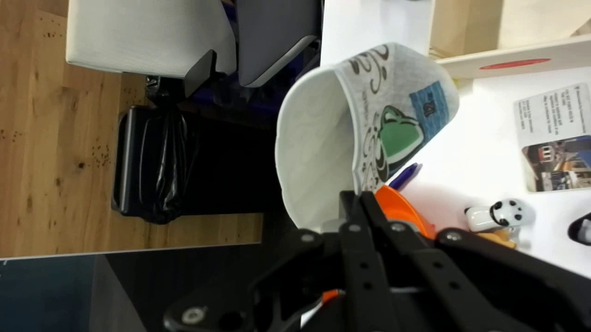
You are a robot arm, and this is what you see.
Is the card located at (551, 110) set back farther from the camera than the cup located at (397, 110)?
yes
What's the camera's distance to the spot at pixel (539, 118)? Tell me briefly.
Approximately 0.30 m.
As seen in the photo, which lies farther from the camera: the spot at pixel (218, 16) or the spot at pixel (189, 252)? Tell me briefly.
That's the spot at pixel (189, 252).
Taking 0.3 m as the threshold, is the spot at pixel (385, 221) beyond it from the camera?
no
